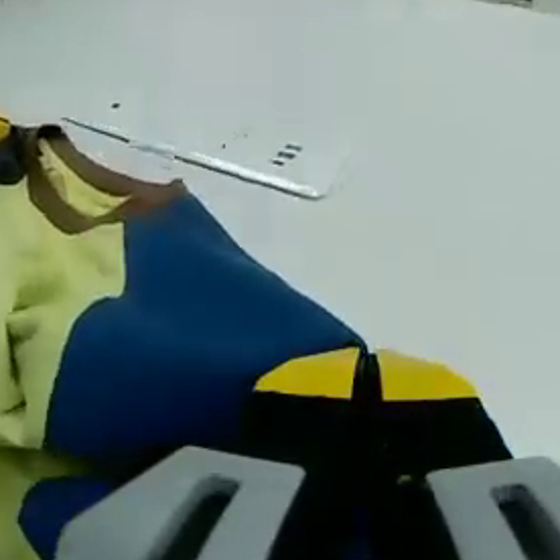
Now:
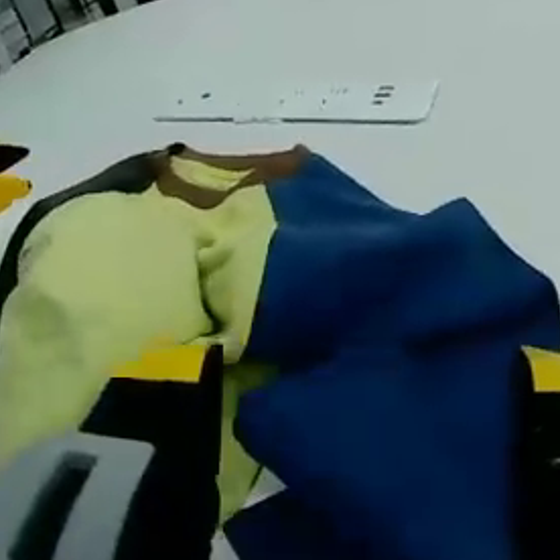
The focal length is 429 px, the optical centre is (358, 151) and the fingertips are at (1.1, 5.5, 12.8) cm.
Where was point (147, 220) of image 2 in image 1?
out of view
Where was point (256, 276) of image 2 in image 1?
[54, 362]
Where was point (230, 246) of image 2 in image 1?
[40, 316]
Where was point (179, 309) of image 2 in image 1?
out of view
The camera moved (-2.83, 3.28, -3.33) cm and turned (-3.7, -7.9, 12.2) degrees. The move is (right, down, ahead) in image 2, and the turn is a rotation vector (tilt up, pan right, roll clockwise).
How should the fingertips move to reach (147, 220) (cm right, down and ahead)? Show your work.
Match in image 1: out of view, so can't triangulate
Depth by eye: about 18.8 cm
Right of the camera: about -10.3 cm
Down from the camera: about 3.3 cm
Offset = (right, down, depth) - fingertips = (-10.3, 3.3, 18.8) - (1.1, 5.5, 12.8) = (-11.4, -2.2, 6.0) cm
Between the fingers? no
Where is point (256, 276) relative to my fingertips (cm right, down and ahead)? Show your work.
Match in image 1: (54, 362)
Lens distortion: too large to triangulate
Depth by eye: about 16.0 cm
Right of the camera: about -4.0 cm
Down from the camera: about 4.9 cm
Offset = (right, down, depth) - fingertips = (-4.0, 4.9, 16.0) - (1.1, 5.5, 12.8) = (-5.1, -0.6, 3.2) cm
Between the fingers? no
